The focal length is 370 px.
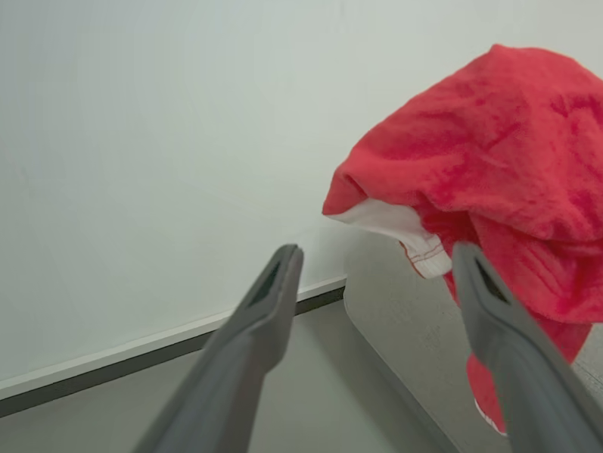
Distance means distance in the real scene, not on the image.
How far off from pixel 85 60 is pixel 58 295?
0.316 m

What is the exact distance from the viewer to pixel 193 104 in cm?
51.1

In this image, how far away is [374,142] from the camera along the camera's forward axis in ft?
0.520

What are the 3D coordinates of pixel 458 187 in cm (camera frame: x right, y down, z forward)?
(6.3, -1.6, 14.0)

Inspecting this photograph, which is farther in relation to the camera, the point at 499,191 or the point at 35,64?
the point at 35,64

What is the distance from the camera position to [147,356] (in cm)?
68.1

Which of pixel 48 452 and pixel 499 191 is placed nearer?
pixel 499 191

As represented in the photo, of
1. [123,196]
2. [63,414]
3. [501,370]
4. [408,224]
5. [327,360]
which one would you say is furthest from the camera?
[327,360]

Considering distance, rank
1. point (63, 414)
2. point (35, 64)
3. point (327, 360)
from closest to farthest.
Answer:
point (35, 64), point (63, 414), point (327, 360)

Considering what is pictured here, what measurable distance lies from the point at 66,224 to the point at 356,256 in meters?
0.414

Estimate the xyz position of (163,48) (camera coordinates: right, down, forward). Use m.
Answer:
(-0.160, -0.210, 0.465)

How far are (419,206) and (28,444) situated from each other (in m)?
0.700

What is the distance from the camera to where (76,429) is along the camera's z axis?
60.6 centimetres

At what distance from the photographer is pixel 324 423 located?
0.626m

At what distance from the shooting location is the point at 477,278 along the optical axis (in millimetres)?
86

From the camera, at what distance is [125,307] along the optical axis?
621 mm

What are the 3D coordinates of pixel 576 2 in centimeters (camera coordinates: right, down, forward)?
(62.8, -52.2, 73.8)

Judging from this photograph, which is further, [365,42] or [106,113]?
[365,42]

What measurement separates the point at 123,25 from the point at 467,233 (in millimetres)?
453

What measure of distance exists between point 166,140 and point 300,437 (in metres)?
0.494

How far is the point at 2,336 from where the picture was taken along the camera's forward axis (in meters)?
0.552

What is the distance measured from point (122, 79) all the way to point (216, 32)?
4.94 inches

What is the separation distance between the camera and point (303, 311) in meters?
0.833
